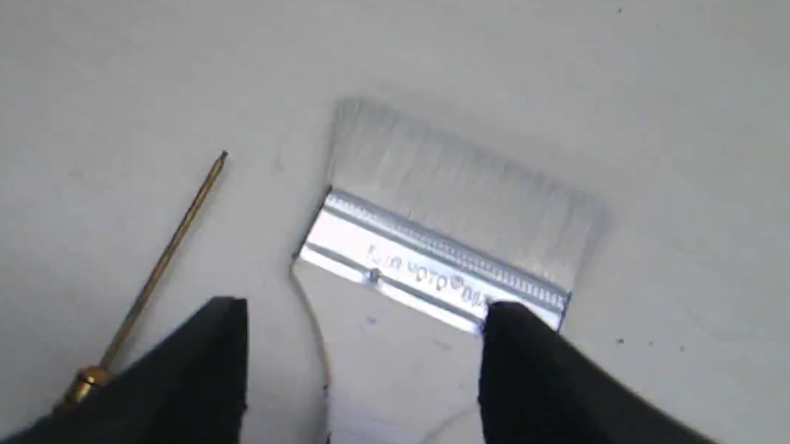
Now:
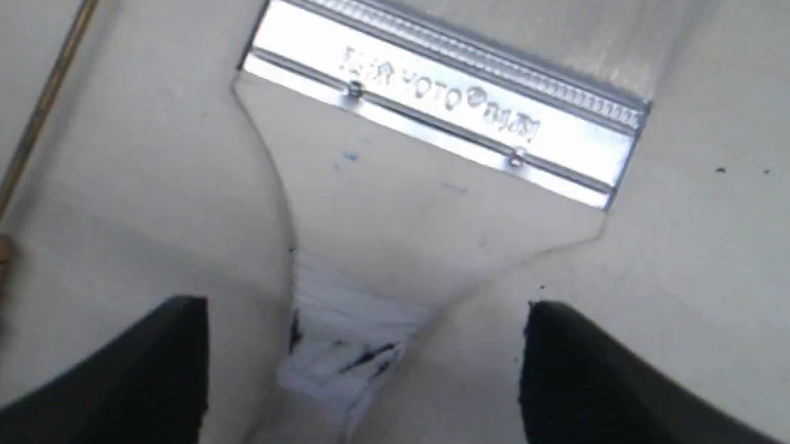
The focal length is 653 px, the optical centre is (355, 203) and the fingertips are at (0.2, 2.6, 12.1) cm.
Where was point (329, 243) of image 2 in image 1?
[354, 382]
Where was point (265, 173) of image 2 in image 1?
[307, 329]
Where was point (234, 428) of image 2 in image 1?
out of view
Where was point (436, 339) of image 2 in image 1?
out of view
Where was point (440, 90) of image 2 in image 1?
[433, 276]
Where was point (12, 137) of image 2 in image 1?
[130, 297]
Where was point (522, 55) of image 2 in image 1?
[487, 256]
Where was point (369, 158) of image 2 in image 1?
[384, 321]
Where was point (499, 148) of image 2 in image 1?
[473, 318]
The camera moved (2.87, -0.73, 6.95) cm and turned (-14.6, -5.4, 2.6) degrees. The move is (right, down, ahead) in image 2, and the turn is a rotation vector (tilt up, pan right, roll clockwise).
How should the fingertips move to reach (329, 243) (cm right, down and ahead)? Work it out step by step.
Match in image 1: (354, 382)
Lens distortion: small
Corrected for the turn = (354, 382) rotated by (14.6, 5.4, -2.6) degrees = (419, 210)
Shift in x = 419 - 329 = 90 px
Pixels from centre = 419 - 355 = 64 px
Depth = (focal length * move right - pixels from centre * move ahead) / shift = (653 * 2.87 - 64 * 6.95) / 90 = (1874.11 - 444.8) / 90 = 1429.31 / 90 = 15.9 cm
Right of the camera = (x - centre x) * depth / focal length = (329 - 355) * 15.9 / 653 = -0.6 cm
Down from the camera = (y - centre y) * depth / focal length = (243 - 203) * 15.9 / 653 = 1.0 cm
From the fingertips = (right, down, depth) - fingertips = (-0.6, 1.0, 15.9) - (0.2, 2.6, 12.1) = (-0.8, -1.6, 3.8) cm
Between the fingers? no
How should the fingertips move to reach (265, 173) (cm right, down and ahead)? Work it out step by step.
Match in image 1: (307, 329)
Lens distortion: small
Corrected for the turn = (307, 329) rotated by (14.6, 5.4, -2.6) degrees = (371, 161)
Shift in x = 371 - 265 = 106 px
Pixels from centre = 371 - 355 = 16 px
Depth = (focal length * move right - pixels from centre * move ahead) / shift = (653 * 2.87 - 16 * 6.95) / 106 = (1874.11 - 111.2) / 106 = 1762.91 / 106 = 16.6 cm
Right of the camera = (x - centre x) * depth / focal length = (265 - 355) * 16.6 / 653 = -2.3 cm
Down from the camera = (y - centre y) * depth / focal length = (173 - 203) * 16.6 / 653 = -0.8 cm
From the fingertips = (right, down, depth) - fingertips = (-2.3, -0.8, 16.6) - (0.2, 2.6, 12.1) = (-2.5, -3.4, 4.5) cm
Between the fingers? no
